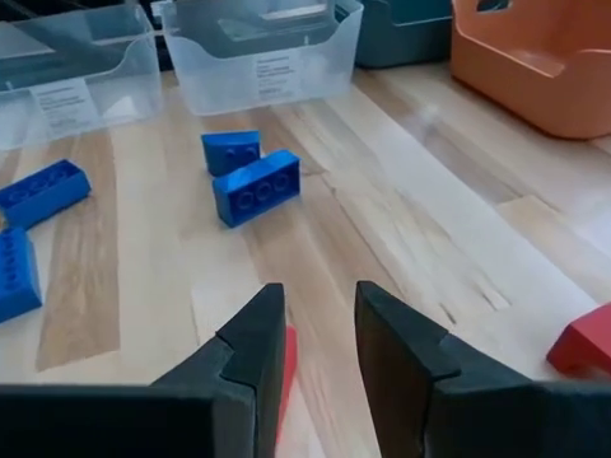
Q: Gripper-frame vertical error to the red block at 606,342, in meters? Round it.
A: Shift 0.05 meters down.
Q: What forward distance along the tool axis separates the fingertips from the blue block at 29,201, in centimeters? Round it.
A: 20 centimeters or so.
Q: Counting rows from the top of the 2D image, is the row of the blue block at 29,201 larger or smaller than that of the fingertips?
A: The row number is smaller for the blue block at 29,201.
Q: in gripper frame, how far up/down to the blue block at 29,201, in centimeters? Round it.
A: Move the gripper 3 centimeters down.
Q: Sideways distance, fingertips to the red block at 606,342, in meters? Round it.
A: I'd say 0.13 meters right.
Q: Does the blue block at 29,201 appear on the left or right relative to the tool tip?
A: Looks like left.
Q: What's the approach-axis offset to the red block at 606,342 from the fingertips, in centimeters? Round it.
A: Around 6 centimeters forward.
